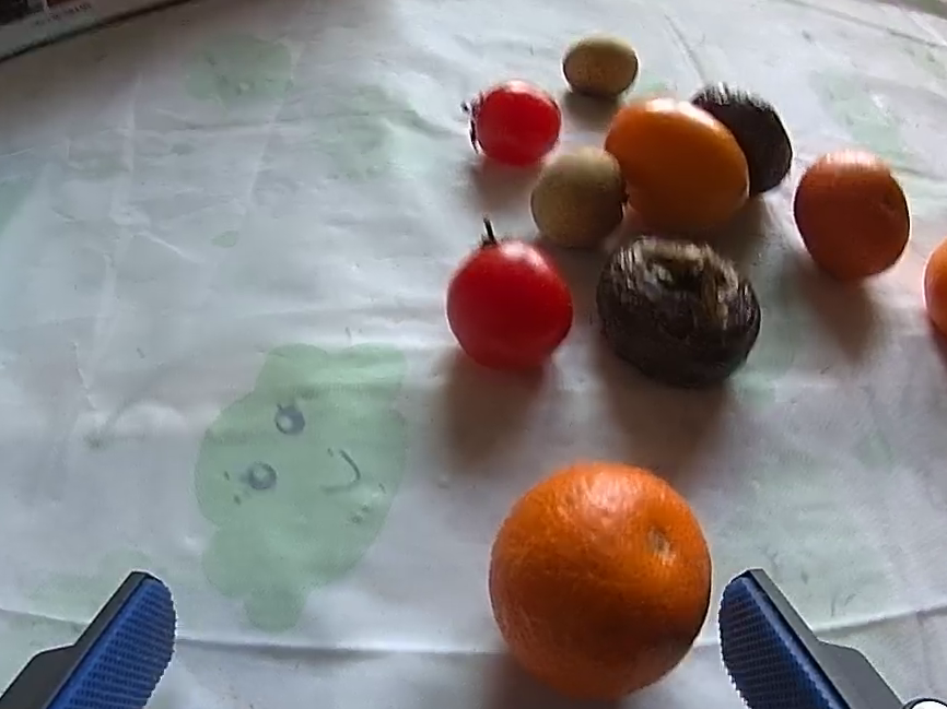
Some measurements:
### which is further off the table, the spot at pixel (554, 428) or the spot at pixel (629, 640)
spot at pixel (629, 640)

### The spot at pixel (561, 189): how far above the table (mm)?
17

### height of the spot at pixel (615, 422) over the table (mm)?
0

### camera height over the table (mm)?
125

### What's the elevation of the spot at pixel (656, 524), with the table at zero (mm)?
31

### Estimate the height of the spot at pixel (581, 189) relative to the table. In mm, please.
18

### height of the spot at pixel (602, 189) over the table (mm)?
18

